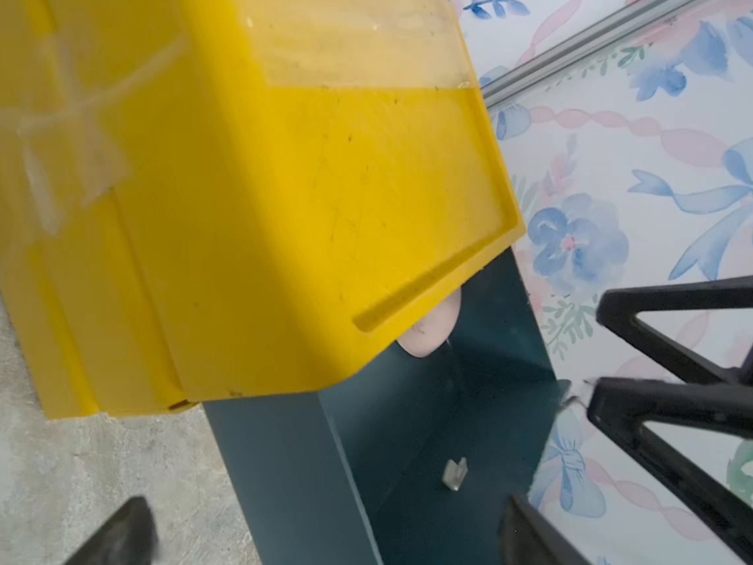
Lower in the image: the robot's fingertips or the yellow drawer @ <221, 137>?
the robot's fingertips
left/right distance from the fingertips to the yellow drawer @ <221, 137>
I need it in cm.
left: 2.7
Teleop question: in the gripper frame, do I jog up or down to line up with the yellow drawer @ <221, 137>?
up
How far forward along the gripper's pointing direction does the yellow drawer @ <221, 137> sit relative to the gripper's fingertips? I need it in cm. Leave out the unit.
4.9
